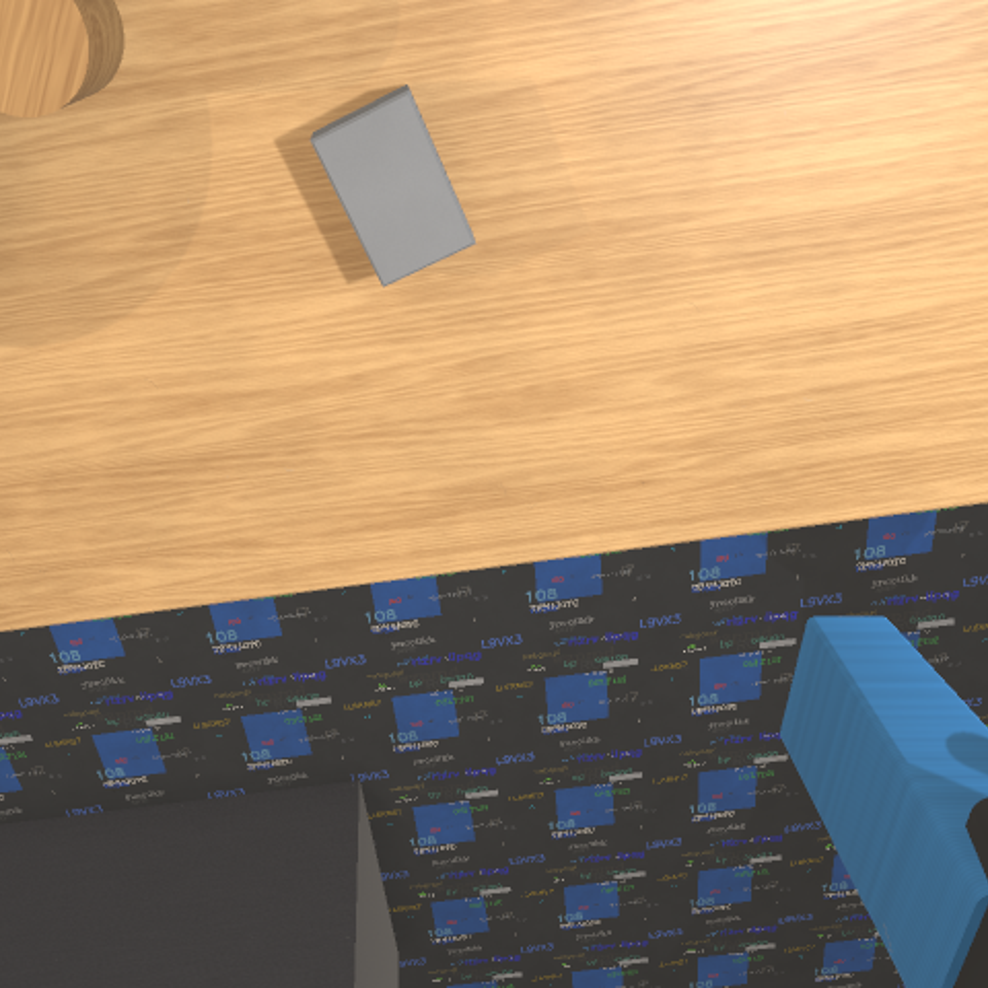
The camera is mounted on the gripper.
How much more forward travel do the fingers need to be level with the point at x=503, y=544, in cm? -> about 24.6 cm
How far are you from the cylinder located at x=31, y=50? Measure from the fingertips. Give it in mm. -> about 228 mm
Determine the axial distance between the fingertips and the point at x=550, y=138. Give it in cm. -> about 24.6 cm
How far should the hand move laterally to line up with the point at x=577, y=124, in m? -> 0.057 m right
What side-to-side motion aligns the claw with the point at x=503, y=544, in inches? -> 1.6 in right
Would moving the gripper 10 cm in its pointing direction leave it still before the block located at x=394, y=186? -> yes
